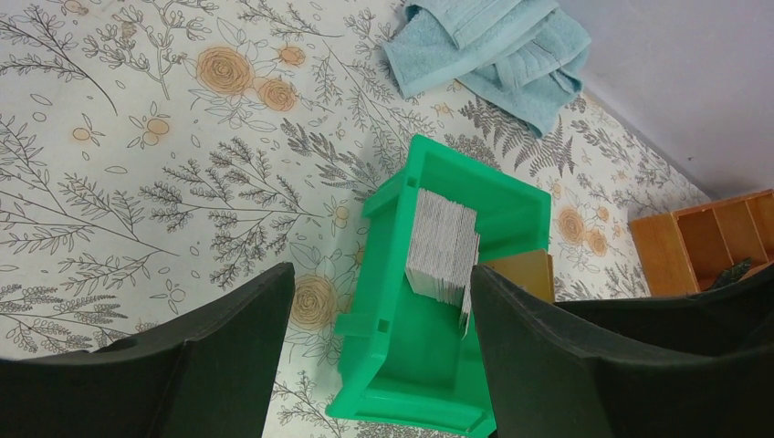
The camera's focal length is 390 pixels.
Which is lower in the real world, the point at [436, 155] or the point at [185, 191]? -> The point at [185, 191].
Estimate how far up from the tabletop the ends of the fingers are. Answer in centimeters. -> Roughly 14 cm.
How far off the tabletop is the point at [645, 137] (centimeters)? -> Roughly 0 cm.
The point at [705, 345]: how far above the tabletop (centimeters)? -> Roughly 18 cm.
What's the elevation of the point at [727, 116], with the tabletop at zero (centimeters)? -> Roughly 7 cm.
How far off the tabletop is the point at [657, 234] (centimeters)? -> Roughly 3 cm.
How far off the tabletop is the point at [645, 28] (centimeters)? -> Roughly 8 cm.
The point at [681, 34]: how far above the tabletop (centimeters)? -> Roughly 10 cm.
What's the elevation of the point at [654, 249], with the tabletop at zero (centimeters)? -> Roughly 2 cm.
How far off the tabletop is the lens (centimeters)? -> Roughly 28 cm.
